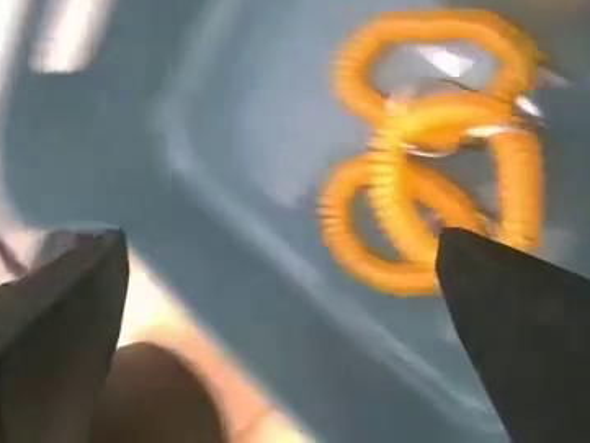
> To place the orange spring keychain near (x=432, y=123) at the teal bin near (x=178, y=143), which direction across the image would it travel, left or right?
left
> Would a 80 mm advance of the gripper leave its fingertips short of the spot where they're even with the teal bin near (x=178, y=143)?
yes
